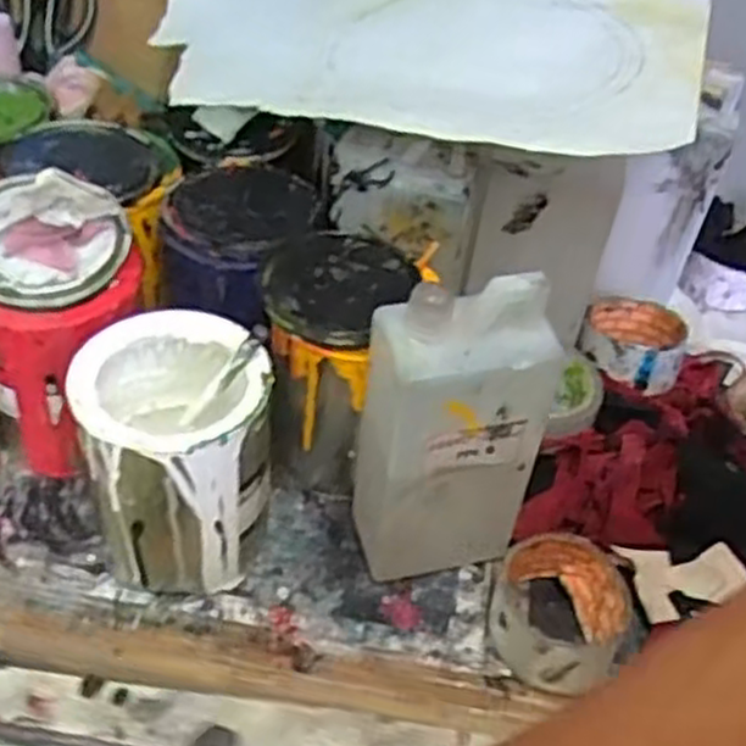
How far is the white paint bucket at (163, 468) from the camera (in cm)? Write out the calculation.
Edges: (170, 310), (170, 594)
Real size ≈ 17.5 cm
Apparent size = 594 − 310 = 284 px
Focal length ≈ 950 px
Depth = focal length × real size / apparent size = 950 × 17.5 / 284 = 58.5 cm
